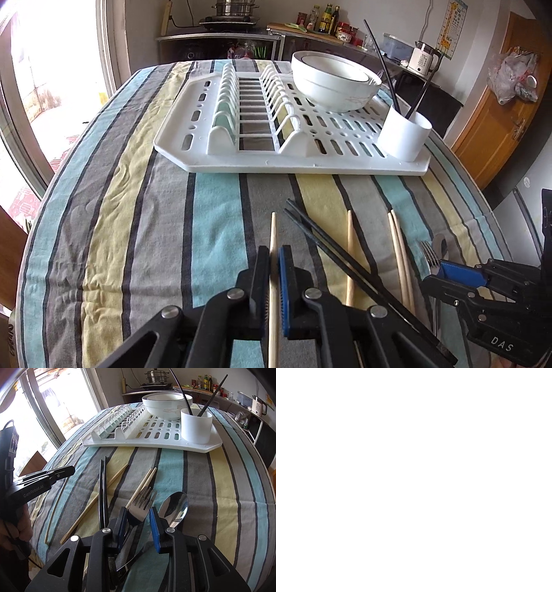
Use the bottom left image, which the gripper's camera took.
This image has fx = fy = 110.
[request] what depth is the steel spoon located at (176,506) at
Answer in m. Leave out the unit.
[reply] 0.123
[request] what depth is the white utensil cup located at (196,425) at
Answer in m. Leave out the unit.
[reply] 0.149
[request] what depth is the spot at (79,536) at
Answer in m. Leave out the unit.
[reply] 0.066
